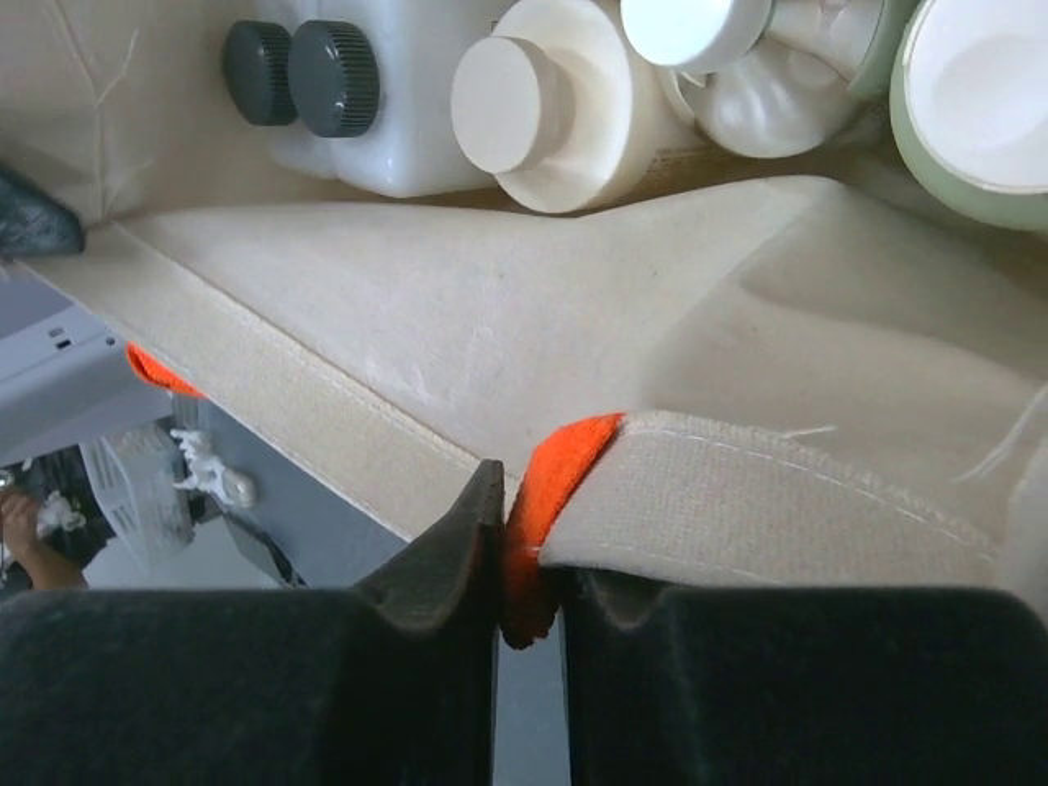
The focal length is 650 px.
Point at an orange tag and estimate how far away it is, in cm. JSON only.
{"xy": [565, 467], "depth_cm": 9.9}
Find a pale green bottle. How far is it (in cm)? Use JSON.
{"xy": [983, 90], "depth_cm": 11.5}
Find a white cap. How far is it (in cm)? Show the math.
Position in the image: (688, 25)
Endpoints: (629, 37), (758, 37)
Apparent size = 758 − 629 = 129 px
Physical size ≈ 3.1 cm
Depth = focal length × physical size ÷ apparent size = 650 × 3.1 ÷ 129 = 15.6 cm
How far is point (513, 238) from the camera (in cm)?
21.2
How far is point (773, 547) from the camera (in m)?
0.079
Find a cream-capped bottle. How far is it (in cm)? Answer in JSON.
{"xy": [524, 102], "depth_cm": 18.7}
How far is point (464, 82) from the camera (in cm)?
20.0
